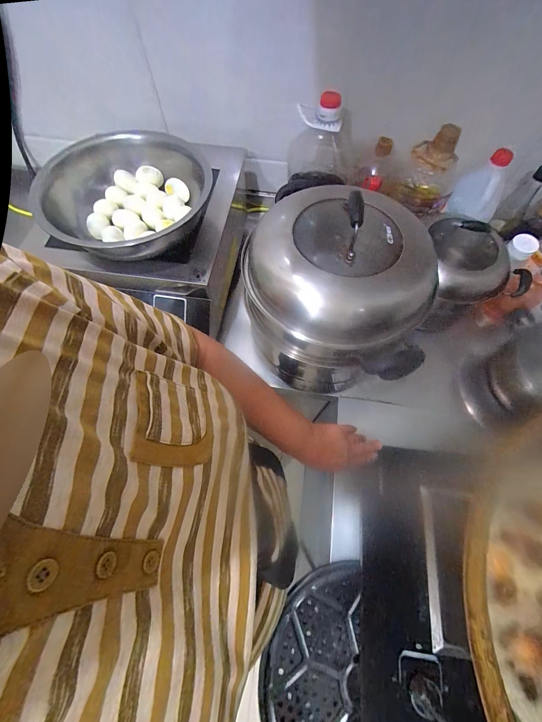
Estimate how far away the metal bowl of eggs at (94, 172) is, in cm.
55.1
